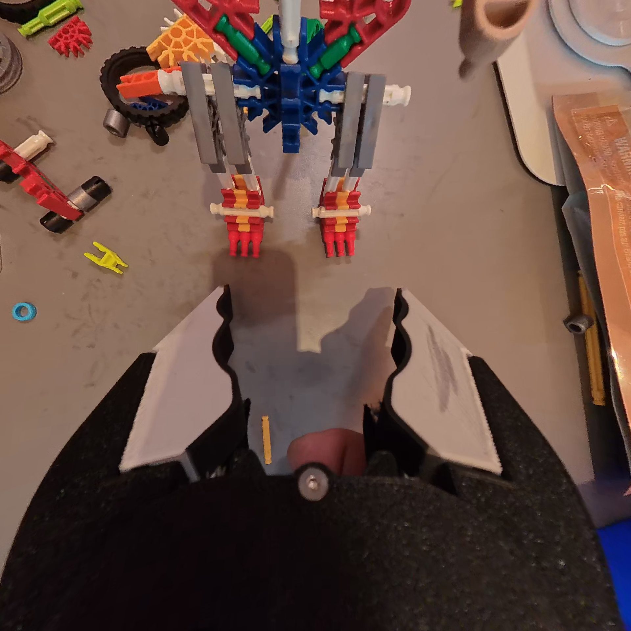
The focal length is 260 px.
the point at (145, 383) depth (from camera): 77 millimeters
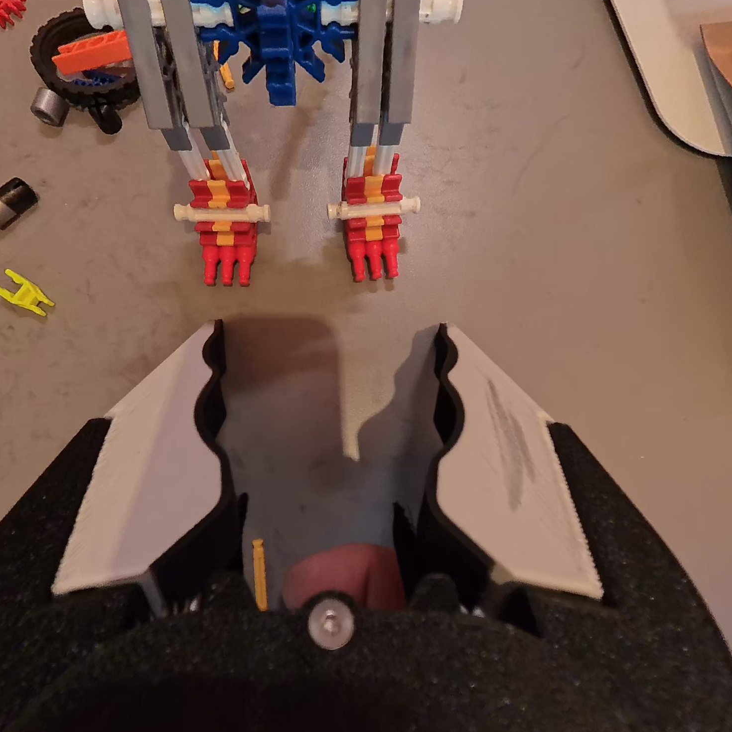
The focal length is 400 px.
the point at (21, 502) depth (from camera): 66 millimeters
